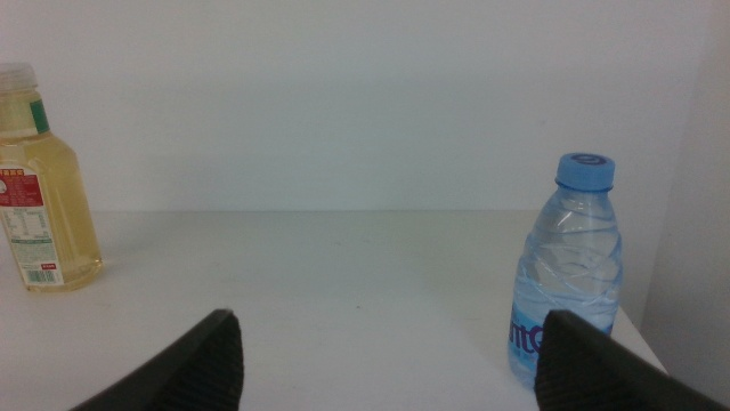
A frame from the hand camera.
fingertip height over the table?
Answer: 183 millimetres
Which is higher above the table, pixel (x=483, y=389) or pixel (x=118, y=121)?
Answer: pixel (x=118, y=121)
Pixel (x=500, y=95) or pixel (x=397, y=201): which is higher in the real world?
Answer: pixel (x=500, y=95)
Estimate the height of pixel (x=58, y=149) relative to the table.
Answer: 135 millimetres
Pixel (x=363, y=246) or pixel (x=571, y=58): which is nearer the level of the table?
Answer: pixel (x=363, y=246)
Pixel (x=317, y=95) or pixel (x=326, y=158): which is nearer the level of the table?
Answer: pixel (x=326, y=158)
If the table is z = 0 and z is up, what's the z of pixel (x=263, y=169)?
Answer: 60 millimetres
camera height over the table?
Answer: 258 millimetres
